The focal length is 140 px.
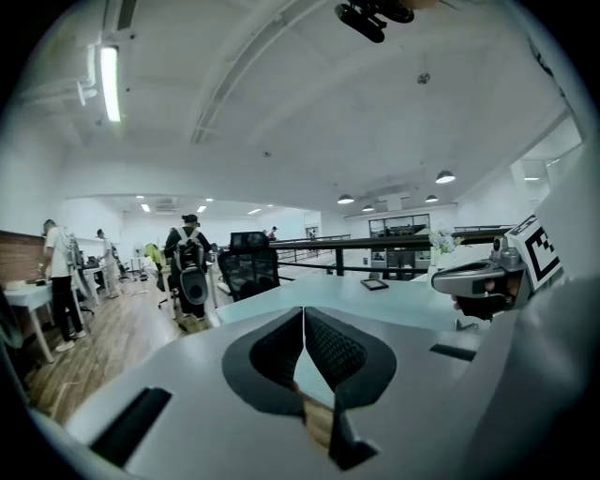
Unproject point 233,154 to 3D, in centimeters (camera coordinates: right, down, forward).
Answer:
(-157.7, -201.1, 290.2)

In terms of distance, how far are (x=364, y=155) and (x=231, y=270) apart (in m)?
4.29

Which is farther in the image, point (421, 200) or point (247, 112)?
point (421, 200)

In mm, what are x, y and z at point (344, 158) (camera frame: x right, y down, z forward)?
(1266, -2277, 3636)

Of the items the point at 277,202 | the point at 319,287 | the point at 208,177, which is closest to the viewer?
the point at 319,287

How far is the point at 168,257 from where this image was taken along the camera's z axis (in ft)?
4.72

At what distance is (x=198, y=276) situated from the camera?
1483 millimetres

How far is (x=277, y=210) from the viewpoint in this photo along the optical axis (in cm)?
578.9

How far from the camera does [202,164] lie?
246.2 centimetres

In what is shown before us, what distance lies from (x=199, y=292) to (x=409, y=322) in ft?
6.50

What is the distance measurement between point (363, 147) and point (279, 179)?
2.44 metres

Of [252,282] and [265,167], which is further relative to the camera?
[265,167]

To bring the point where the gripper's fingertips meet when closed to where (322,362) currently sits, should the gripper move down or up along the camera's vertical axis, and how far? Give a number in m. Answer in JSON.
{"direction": "down", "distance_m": 0.029}

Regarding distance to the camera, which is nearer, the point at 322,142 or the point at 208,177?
the point at 208,177

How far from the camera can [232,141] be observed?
2.62m

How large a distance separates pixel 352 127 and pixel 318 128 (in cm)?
78.1

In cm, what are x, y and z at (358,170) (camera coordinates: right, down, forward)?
(190.9, -223.9, 417.7)

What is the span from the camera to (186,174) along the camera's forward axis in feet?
7.36

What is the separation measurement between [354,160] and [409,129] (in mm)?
1697

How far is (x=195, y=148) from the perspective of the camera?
2.30 meters

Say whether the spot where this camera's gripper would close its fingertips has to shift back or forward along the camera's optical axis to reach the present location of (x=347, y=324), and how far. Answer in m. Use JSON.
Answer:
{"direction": "back", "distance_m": 0.039}

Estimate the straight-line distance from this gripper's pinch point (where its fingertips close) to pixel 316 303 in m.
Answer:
0.59

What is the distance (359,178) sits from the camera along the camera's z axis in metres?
4.67

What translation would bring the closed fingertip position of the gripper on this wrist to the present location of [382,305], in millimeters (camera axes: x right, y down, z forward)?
(343, 233, 415)

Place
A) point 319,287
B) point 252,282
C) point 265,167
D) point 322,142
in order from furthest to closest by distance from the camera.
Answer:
point 265,167 → point 322,142 → point 252,282 → point 319,287

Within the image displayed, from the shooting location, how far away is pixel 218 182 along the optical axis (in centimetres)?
274.8

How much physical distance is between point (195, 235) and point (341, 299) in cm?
188.5
